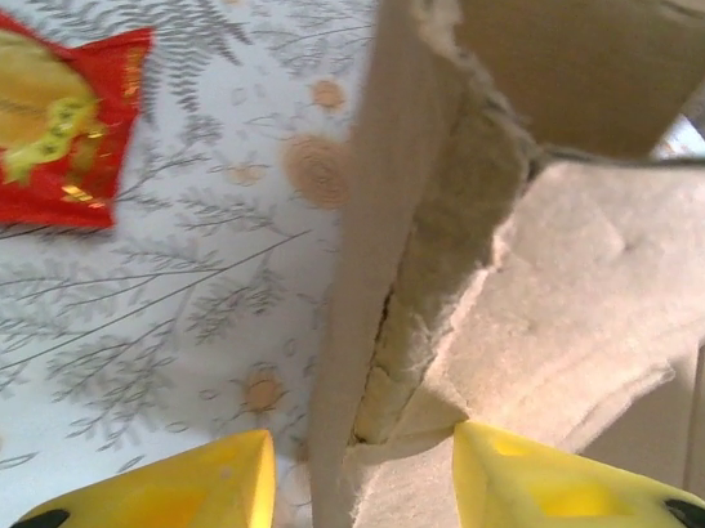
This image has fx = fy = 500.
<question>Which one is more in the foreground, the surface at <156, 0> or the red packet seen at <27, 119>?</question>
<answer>red packet seen at <27, 119></answer>
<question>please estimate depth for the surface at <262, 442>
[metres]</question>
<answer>0.085</answer>
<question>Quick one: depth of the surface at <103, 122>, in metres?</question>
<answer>0.195</answer>
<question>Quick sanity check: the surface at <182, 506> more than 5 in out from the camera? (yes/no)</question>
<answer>no</answer>
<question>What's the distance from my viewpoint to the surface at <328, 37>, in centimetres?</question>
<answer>31.2</answer>
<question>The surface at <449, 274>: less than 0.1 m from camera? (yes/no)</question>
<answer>yes</answer>
